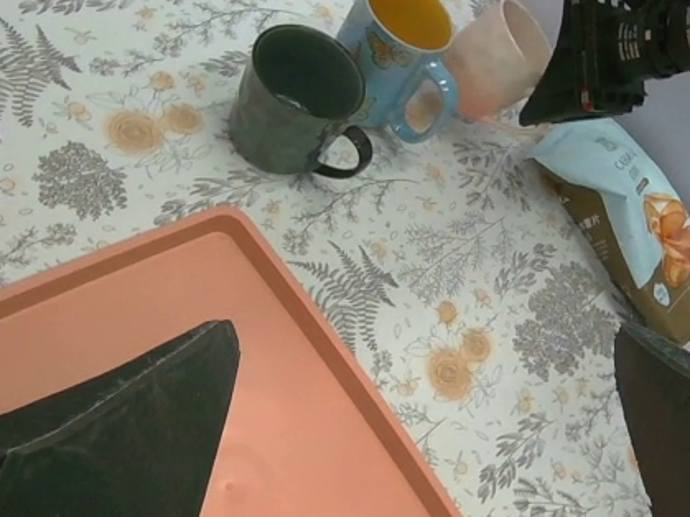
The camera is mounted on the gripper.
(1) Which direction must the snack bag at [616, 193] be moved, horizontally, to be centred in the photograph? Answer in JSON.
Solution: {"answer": "left"}
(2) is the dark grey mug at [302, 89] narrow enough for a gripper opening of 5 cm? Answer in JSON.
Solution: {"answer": false}
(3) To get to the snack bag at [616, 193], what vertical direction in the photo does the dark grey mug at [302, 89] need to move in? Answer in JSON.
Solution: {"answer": "down"}
